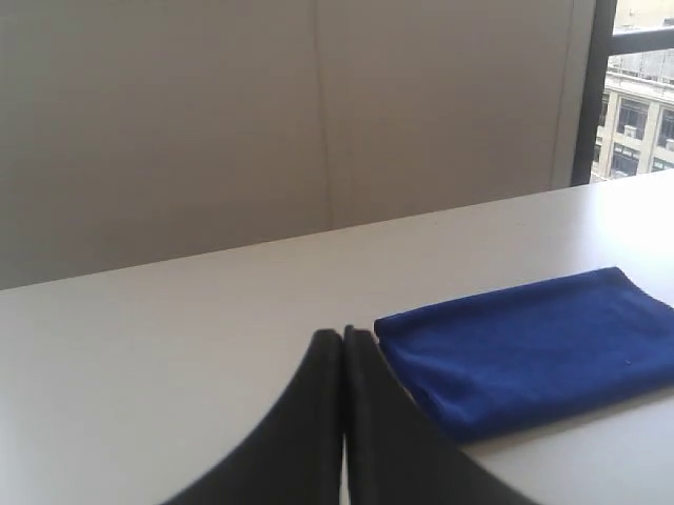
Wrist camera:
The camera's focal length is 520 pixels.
nearer of pixel (92,316) and the blue towel at pixel (531,347): the blue towel at pixel (531,347)
camera depth of pixel (490,180): 44 inches
camera depth of pixel (47,132): 32 inches
which farther pixel (421,89) or pixel (304,426): pixel (421,89)
viewer distance to pixel (403,153): 40 inches
depth reading for pixel (54,440): 18 inches
Distance (pixel (490,180), pixel (47,132)): 33 inches
measured distance the blue towel at pixel (531,347) to pixel (92,316): 20 inches
